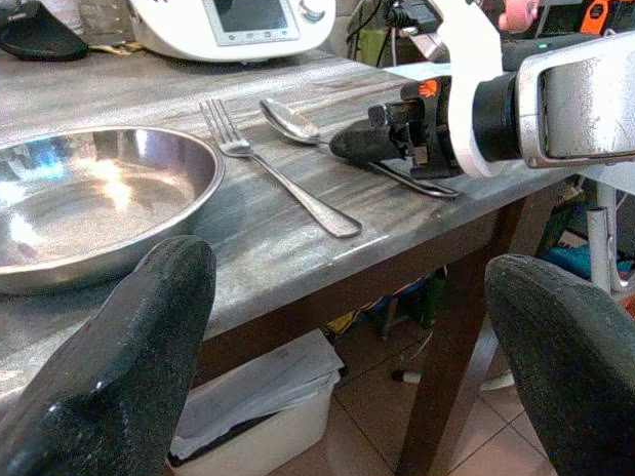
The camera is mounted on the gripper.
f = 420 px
Which is more close to camera, pixel column 329, row 110 or pixel column 145, row 196?
Answer: pixel column 145, row 196
Nearer to camera: pixel column 15, row 249, or pixel column 567, row 359?
Answer: pixel column 567, row 359
Give me the range from the camera to pixel column 90, row 352. Answer in inches.
Answer: 2.4
Could you estimate how far pixel column 172, row 64 is from the camera in inches?
Answer: 22.9
